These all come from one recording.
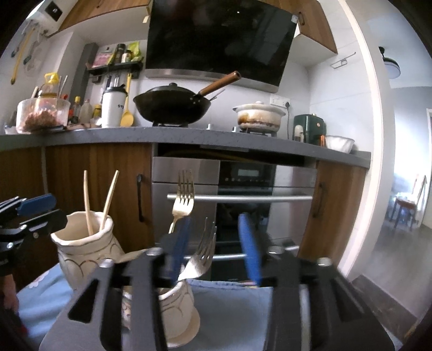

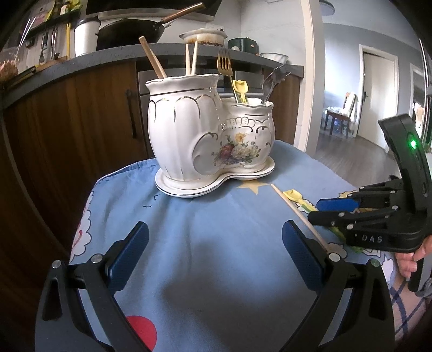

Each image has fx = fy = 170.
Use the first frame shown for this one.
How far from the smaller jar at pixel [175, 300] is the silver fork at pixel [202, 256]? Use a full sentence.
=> The silver fork at pixel [202, 256] and the smaller jar at pixel [175, 300] are 5.5 cm apart.
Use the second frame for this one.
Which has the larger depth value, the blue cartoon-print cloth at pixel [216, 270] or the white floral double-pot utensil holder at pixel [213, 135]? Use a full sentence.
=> Of the blue cartoon-print cloth at pixel [216, 270] and the white floral double-pot utensil holder at pixel [213, 135], the one farther from the camera is the white floral double-pot utensil holder.
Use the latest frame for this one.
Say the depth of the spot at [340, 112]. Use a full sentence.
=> Measured from the camera, the spot at [340, 112] is 228.2 cm away.
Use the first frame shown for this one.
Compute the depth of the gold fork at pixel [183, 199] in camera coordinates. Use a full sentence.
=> From the look of it, the gold fork at pixel [183, 199] is 20.0 cm from the camera.
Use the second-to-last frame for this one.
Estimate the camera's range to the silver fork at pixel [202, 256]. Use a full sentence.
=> The range from the camera to the silver fork at pixel [202, 256] is 13.2 cm.
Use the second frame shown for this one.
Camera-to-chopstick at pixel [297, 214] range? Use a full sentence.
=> From the lens, the chopstick at pixel [297, 214] is about 18.8 cm away.
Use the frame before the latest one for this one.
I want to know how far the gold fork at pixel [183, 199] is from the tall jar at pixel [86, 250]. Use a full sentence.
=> The direct distance between the gold fork at pixel [183, 199] and the tall jar at pixel [86, 250] works out to 13.0 cm.
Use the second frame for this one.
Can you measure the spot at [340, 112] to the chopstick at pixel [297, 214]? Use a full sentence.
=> The direct distance between the spot at [340, 112] and the chopstick at pixel [297, 214] works out to 335.0 cm.
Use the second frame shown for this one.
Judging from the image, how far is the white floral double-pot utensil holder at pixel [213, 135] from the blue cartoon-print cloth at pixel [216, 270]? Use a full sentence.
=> The distance from the white floral double-pot utensil holder at pixel [213, 135] to the blue cartoon-print cloth at pixel [216, 270] is 13.3 cm.
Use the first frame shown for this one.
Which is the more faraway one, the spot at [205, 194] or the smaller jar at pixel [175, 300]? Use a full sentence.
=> Seen from the camera, of the spot at [205, 194] and the smaller jar at pixel [175, 300] the further one is the spot at [205, 194].
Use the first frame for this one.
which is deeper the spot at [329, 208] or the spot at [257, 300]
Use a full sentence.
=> Of the spot at [329, 208] and the spot at [257, 300], the one with the larger depth is the spot at [329, 208].
